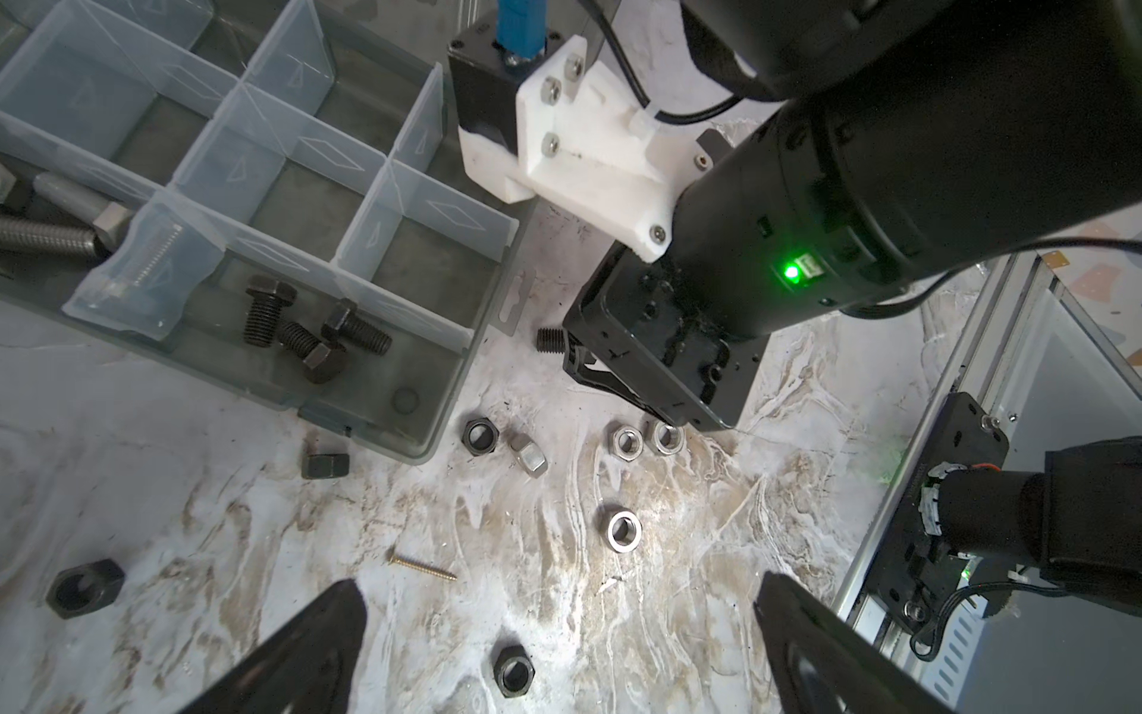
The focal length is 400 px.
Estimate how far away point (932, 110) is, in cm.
7.6
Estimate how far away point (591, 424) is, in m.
0.275
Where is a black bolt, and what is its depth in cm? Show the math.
Location: (271, 293)
Endpoints: (254, 345), (276, 279)
Size in pixels = sqrt((276 - 254)^2 + (345 - 279)^2) = 70 px
Actual size ≈ 3.5 cm
Distance = focal length * actual size / size in pixels = 400 * 3.5 / 70 = 20.0 cm
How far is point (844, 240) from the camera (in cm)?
9.5
